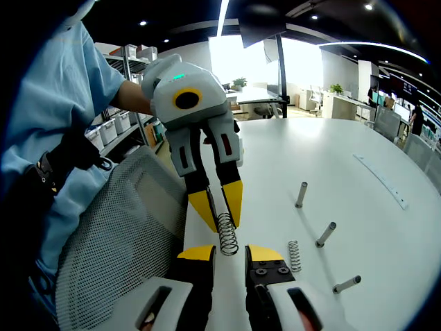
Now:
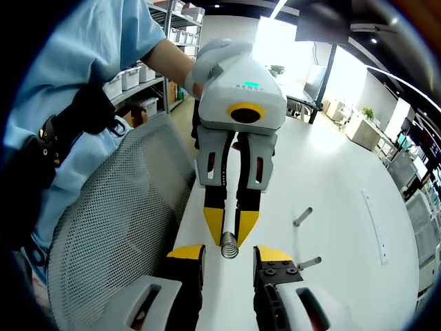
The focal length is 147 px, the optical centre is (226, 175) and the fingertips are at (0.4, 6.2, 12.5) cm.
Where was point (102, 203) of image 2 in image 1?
[103, 232]
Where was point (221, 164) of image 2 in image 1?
[191, 153]
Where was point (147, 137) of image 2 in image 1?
[132, 168]
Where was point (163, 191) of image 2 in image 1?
[161, 218]
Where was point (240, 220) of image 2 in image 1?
[227, 195]
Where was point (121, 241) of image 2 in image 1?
[127, 267]
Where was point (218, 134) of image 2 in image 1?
[182, 131]
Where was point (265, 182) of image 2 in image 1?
[235, 151]
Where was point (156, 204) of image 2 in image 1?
[156, 230]
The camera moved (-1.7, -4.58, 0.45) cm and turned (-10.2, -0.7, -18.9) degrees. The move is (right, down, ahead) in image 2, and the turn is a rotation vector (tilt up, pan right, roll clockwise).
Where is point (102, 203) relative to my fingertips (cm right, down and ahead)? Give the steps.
Same point in image 1: (103, 232)
Lens distortion: too large to triangulate
Depth by eye ≈ 15.4 cm
Right of the camera ≈ -17.8 cm
Down from the camera ≈ 4.1 cm
Offset = (right, down, depth) − fingertips = (-17.8, 4.1, 15.4) − (0.4, 6.2, 12.5) = (-18.2, -2.1, 2.9) cm
Would closing now pinch that exact spot? no
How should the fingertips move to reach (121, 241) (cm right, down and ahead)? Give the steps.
Same point in image 1: (127, 267)
Lens distortion: large, but it has little effect on this depth
Corrected for the turn = (127, 267) rotated by (10.2, 0.7, 18.9) degrees = (118, 201)
Parallax in y = 201 − 241 = -40 px
Pixels from centre = 201 − 175 = 26 px
Depth = (focal length × move down − pixels from centre × move ahead) / parallax = (147 × (-4.58) − 26 × 0.45) / (-40) = (-673.26 − 11.7) / (-40) = -684.96 / (-40) = 17.1 cm
Right of the camera ≈ -16.5 cm
Down from the camera ≈ 10.5 cm
Offset = (right, down, depth) − fingertips = (-16.5, 10.5, 17.1) − (0.4, 6.2, 12.5) = (-16.9, 4.3, 4.6) cm
Would closing now pinch that exact spot? no
